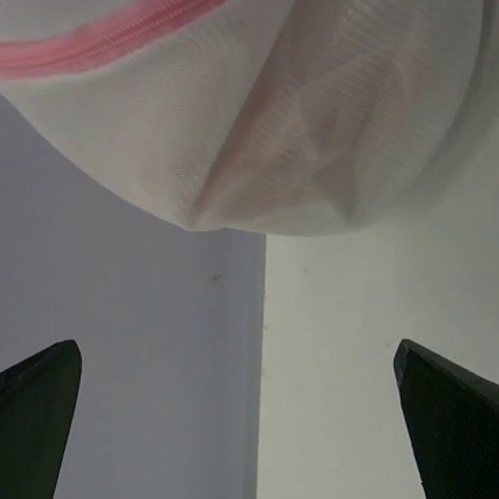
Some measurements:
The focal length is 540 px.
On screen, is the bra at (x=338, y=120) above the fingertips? yes
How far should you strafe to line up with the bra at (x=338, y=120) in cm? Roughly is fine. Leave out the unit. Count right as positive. +3
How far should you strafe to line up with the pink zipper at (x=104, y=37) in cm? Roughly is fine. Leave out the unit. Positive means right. -3
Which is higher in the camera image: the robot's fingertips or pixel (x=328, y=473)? the robot's fingertips
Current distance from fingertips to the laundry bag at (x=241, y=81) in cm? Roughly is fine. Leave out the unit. 7
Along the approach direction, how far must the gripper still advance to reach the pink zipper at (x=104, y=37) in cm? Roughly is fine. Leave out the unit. 5
